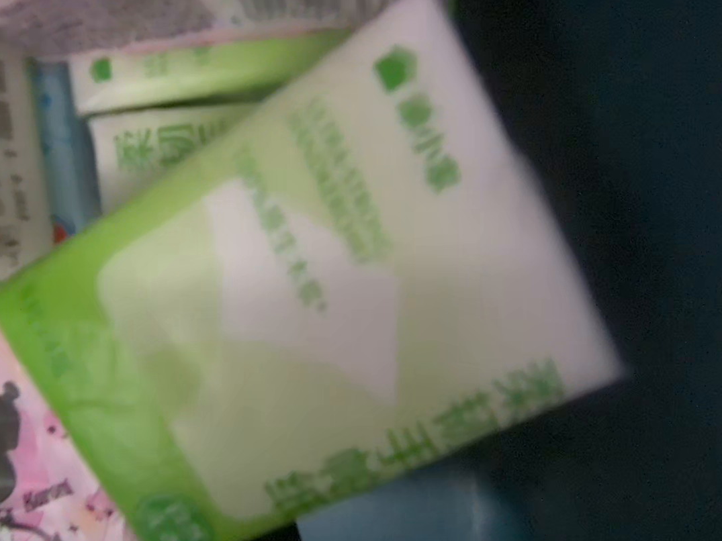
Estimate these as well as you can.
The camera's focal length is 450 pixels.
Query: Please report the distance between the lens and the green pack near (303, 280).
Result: 5.5cm
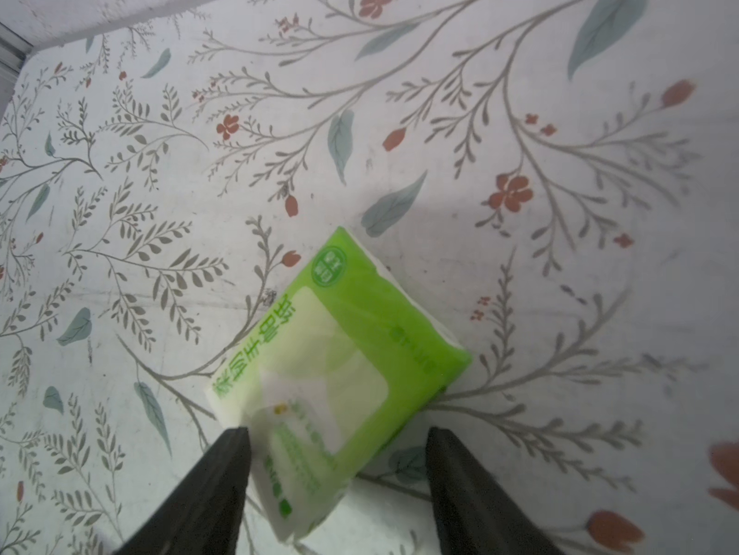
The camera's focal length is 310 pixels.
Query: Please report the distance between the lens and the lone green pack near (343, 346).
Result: 8.7cm
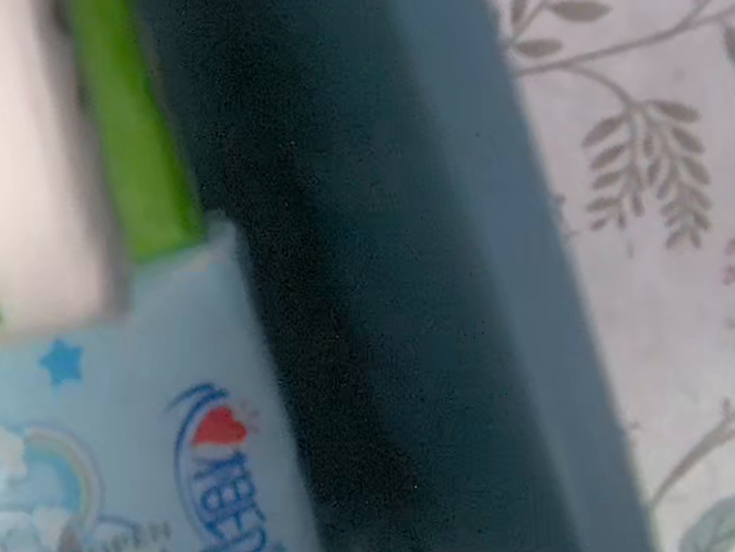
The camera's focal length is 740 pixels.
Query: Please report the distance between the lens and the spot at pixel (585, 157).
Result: 12.0cm
